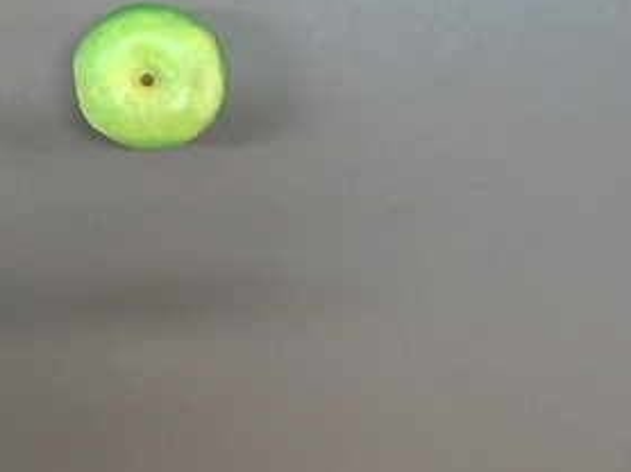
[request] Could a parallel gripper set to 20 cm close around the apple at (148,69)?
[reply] Yes.
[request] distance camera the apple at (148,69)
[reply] 18 in.
